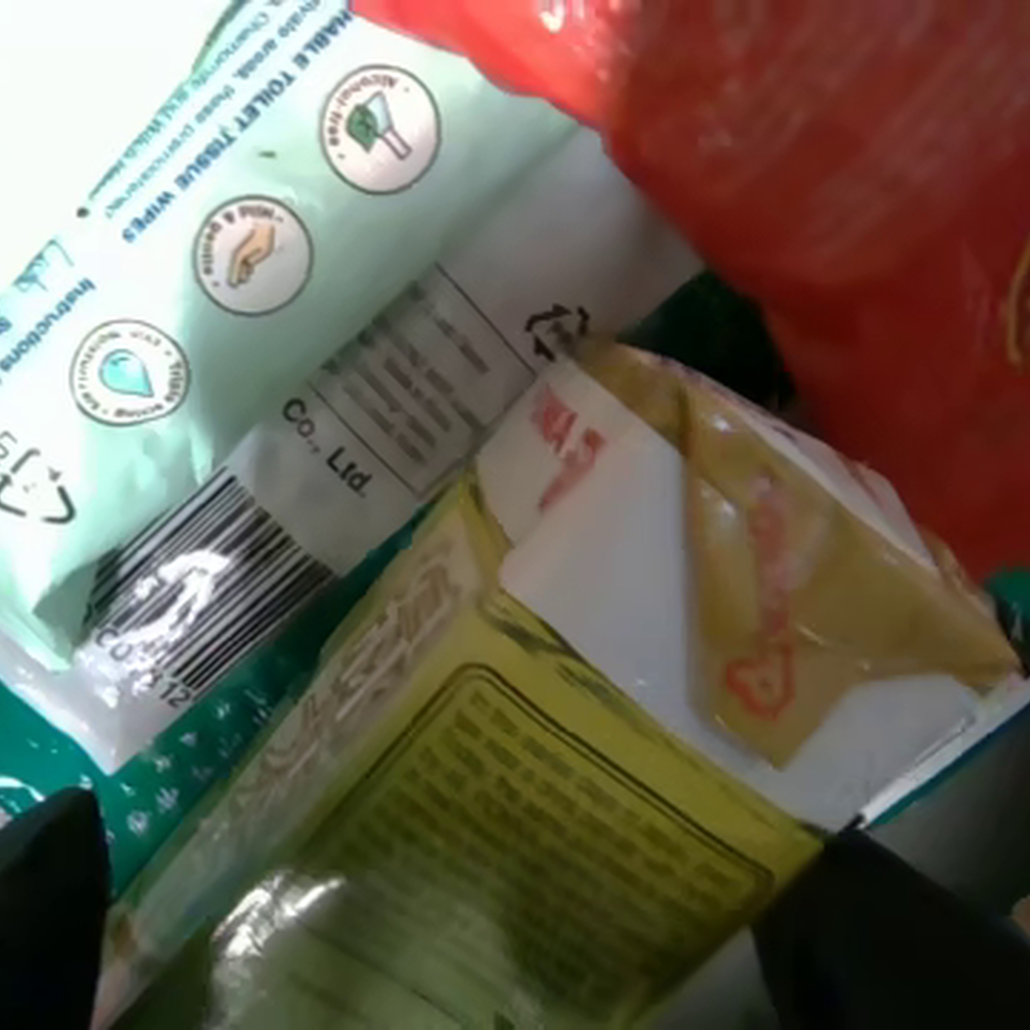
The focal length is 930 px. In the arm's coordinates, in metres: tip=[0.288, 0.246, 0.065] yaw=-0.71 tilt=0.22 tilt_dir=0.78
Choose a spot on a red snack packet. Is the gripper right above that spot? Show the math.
Red snack packet: at (999, 187)
Where the gripper would land: (410, 845)
Error right in the picture ≈ 0.050 m
Error up in the picture ≈ 0.064 m
Picture right, in the arm's axes = (cos(yaw), sin(yaw)) = (cos(-0.71), sin(-0.71)) = (0.758, -0.652)
Picture up, in the arm's axes = (-sin(yaw), cos(yaw)) = (0.652, 0.758)
Move = error right · picture right + error up · picture up = 0.050 · (0.758, -0.652) + 0.064 · (0.652, 0.758) = (0.080, 0.016) m
New position = tip + move = (0.288, 0.246) + (0.080, 0.016) = (0.368, 0.262) m
Distance to move = √(0.080² + 0.016²) = 0.082 m
Lined up (within 0.02 m)? 0.082 ≥ 0.02, so no
